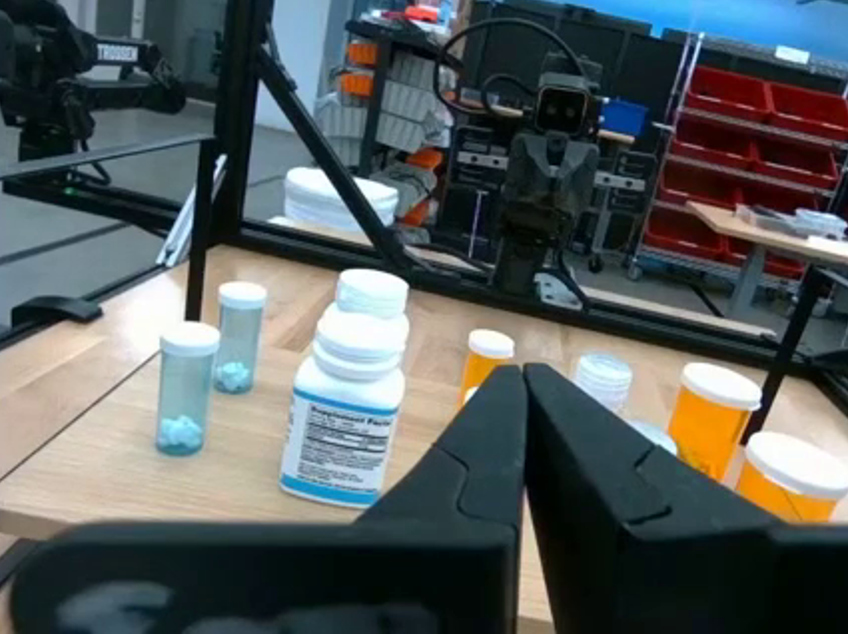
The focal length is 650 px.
In standard pixel coordinates, does the white cap at <713, 381> have a larger x-coordinate than the small pale blue bottle at <242, 296>?
Yes
Someone meant to say 'the right one' of the white cap at <713, 381> and the small pale blue bottle at <242, 296>, as the camera sees them, but said 'the left one' by mistake. Which did they intend, the white cap at <713, 381> or the small pale blue bottle at <242, 296>?
The white cap
